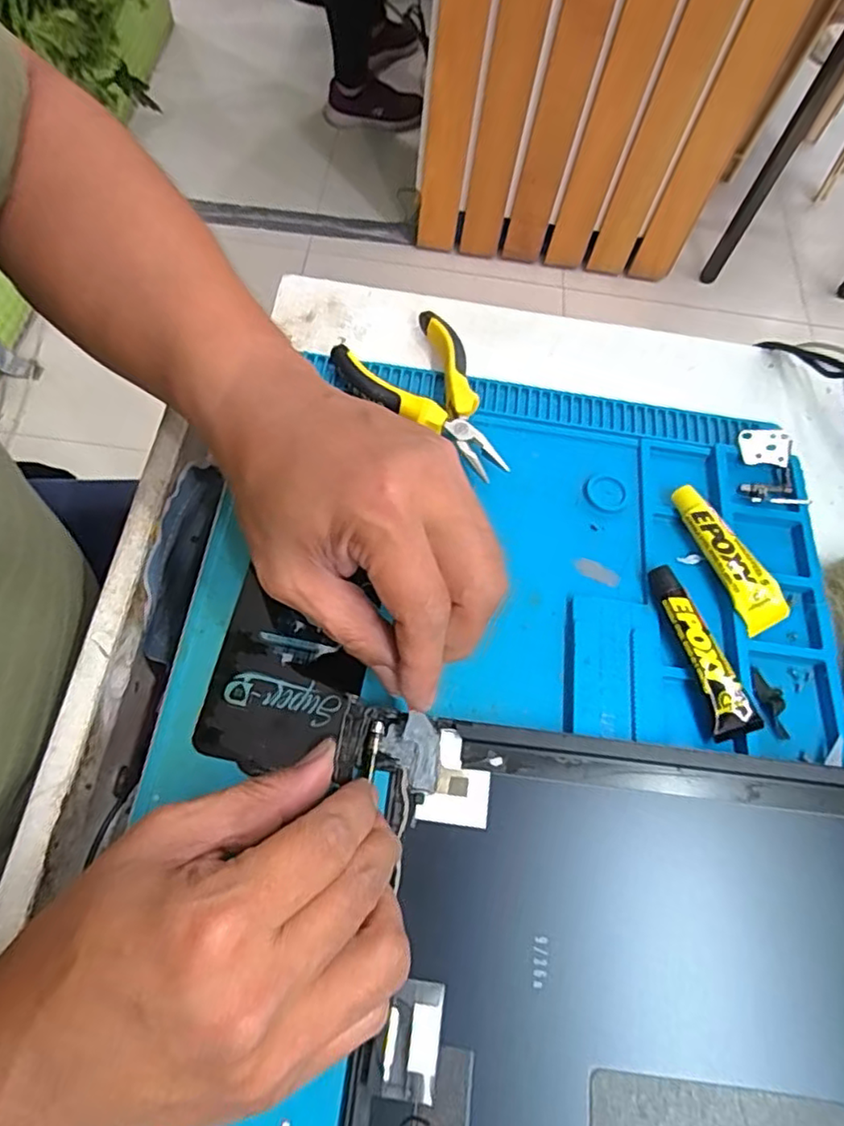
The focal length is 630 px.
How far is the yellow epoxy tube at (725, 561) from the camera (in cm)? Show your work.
Edges: (689, 485), (771, 628)
Actual span: about 8.6 cm
Apparent span = sqrt((771 - 689)^2 + (628 - 485)^2) = 165 px
Depth = focal length * actual span / apparent span = 630 * 8.6 / 165 = 32.8 cm
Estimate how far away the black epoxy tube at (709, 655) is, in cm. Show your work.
Edges: (665, 565), (739, 737)
Actual span: about 9.1 cm
Apparent span = sqrt((739 - 665)^2 + (737 - 565)^2) = 187 px
Depth = focal length * actual span / apparent span = 630 * 9.1 / 187 = 30.7 cm
